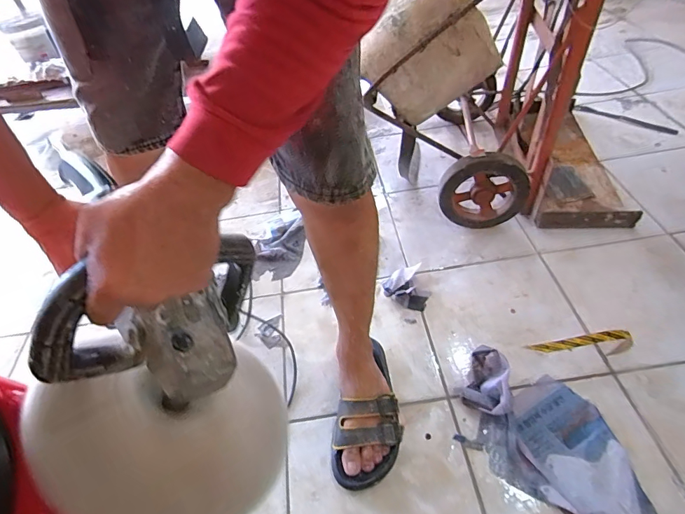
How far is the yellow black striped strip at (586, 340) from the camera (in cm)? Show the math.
Opposite edges: (525, 348), (633, 338)
Actual size ≈ 20.6 cm
Size in the image = sqrt((633 - 525)^2 + (348 - 338)^2) = 108 px
Focal length ≈ 410 px
Depth = focal length * actual size / size in the image = 410 * 20.6 / 108 = 78.2 cm
